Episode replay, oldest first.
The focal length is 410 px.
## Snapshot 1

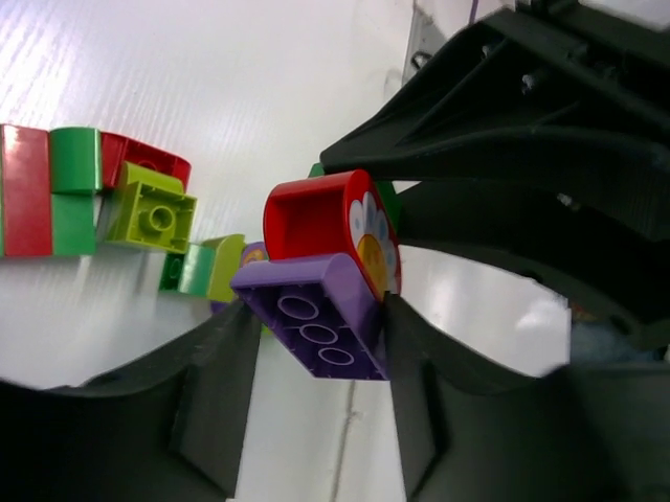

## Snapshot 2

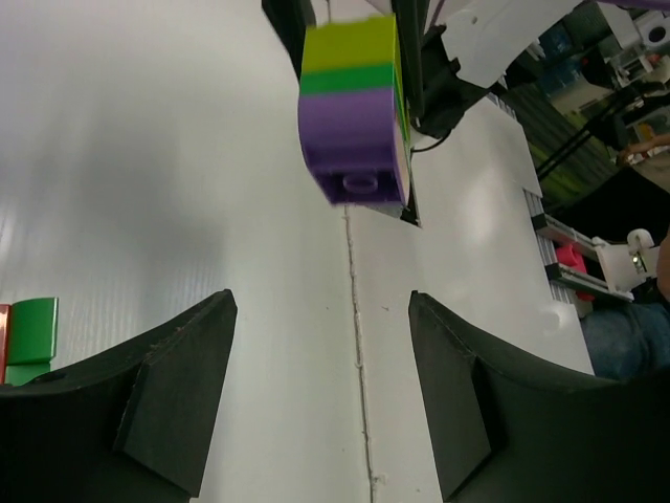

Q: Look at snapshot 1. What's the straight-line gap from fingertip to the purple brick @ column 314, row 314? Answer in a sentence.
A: The purple brick @ column 314, row 314 lies roughly 0.9 inches from the fingertips.
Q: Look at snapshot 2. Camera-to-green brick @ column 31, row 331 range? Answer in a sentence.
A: From where the picture was taken, the green brick @ column 31, row 331 is about 8.4 inches away.
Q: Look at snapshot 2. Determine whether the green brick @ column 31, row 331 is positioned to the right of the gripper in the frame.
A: No
